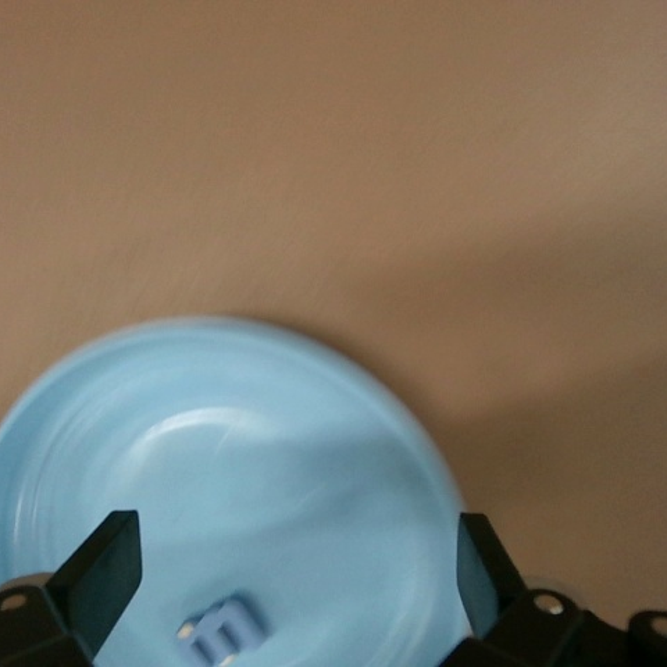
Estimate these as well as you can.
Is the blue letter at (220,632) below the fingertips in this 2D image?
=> Yes.
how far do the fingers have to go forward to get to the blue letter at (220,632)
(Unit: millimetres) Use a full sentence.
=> Depth-wise, along the approach, the blue letter at (220,632) lies in front of the fingers by 53 millimetres.
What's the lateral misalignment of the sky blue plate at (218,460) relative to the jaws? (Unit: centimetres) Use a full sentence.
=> The sideways correction needed to align the end effector with the sky blue plate at (218,460) is 3.7 centimetres left.
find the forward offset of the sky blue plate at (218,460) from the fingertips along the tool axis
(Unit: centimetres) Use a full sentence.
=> The approach depth from the fingertips to the sky blue plate at (218,460) is about 5.9 centimetres.
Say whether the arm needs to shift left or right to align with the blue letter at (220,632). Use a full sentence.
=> To reach the blue letter at (220,632), the hand has to go left.
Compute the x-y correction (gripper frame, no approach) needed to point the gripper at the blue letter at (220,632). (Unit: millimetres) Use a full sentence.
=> The in-plane displacement from the gripper axis to the blue letter at (220,632) amounts to 36 millimetres left and 65 millimetres down.
